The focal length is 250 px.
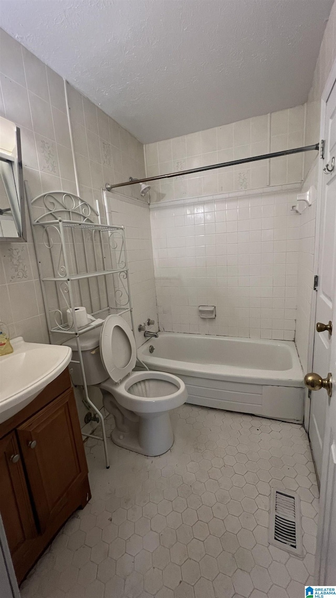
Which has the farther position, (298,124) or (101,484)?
(298,124)

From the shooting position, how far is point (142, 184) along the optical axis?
223 cm

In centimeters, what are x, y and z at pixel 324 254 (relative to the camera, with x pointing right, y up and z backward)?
(79, 23, -123)

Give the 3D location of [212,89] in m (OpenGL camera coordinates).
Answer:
(0.31, 1.45, -1.71)

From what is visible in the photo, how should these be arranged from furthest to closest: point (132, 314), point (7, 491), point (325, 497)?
point (132, 314) → point (7, 491) → point (325, 497)

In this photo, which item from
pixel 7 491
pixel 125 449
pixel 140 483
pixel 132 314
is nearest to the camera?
pixel 7 491

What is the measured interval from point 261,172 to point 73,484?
102 inches

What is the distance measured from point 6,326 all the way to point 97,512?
1.06m

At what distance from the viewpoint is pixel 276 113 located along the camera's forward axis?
2.04 metres

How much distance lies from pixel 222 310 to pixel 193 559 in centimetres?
185

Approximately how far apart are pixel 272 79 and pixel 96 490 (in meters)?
2.79

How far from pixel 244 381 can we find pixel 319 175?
1.41 m

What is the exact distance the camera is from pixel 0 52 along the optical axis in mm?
1183

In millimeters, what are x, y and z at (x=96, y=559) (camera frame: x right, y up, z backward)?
(-307, -1126, -1062)

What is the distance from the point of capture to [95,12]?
1.13 metres

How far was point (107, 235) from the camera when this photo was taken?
199 cm

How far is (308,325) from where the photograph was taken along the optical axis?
160 cm

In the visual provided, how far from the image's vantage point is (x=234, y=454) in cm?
156

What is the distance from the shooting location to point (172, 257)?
263 centimetres

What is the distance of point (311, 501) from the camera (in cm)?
125

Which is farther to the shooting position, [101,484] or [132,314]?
[132,314]

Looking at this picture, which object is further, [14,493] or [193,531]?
[193,531]

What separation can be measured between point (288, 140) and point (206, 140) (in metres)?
0.70
